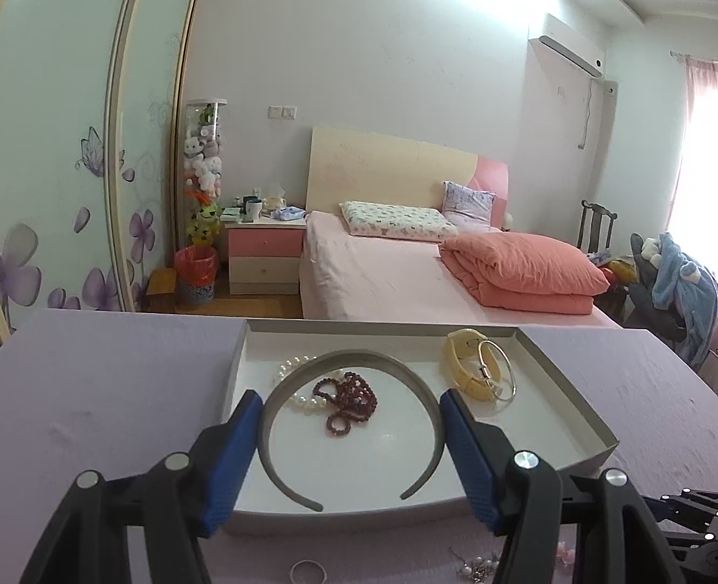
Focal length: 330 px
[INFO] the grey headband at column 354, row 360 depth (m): 0.13
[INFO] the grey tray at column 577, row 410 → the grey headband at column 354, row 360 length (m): 0.28
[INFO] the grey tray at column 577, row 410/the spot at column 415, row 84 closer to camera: grey tray at column 577, row 410
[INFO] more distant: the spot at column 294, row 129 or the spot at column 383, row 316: spot at column 294, row 129
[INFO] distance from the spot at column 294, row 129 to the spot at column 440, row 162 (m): 1.00
